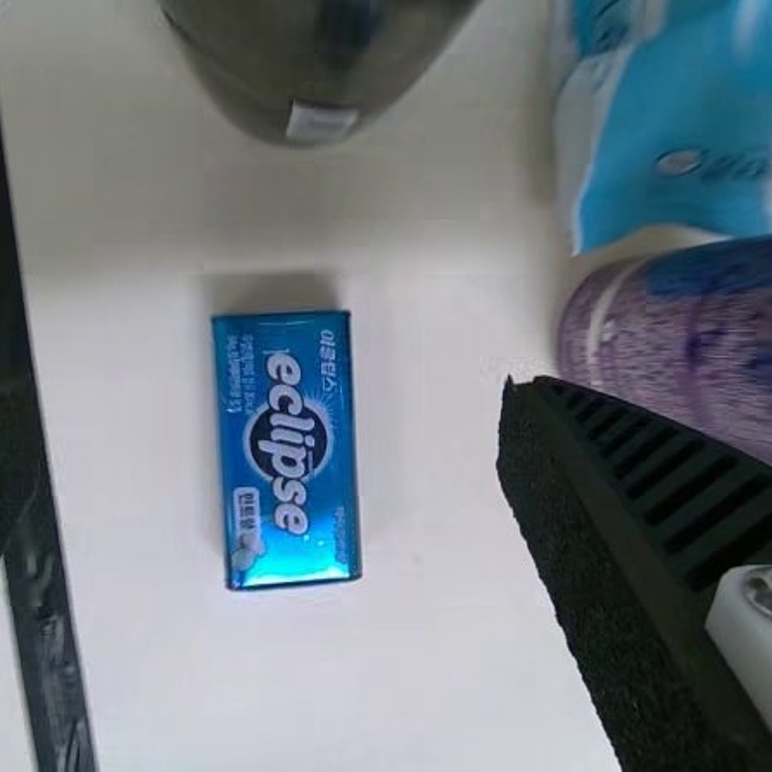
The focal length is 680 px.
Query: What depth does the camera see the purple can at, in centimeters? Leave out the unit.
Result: 14.2
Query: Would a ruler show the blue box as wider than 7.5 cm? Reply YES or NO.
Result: NO
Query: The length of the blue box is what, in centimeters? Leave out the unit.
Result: 7.5
